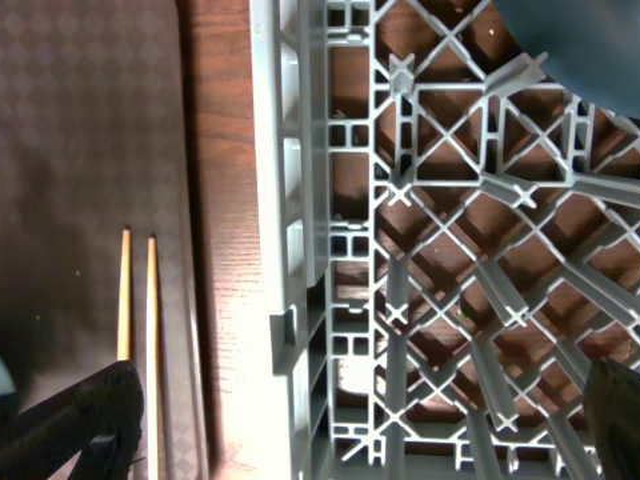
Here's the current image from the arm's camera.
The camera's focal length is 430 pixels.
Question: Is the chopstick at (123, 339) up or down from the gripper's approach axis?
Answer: down

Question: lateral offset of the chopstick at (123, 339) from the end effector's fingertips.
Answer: 176 mm to the left

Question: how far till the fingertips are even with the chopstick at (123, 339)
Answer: 177 mm

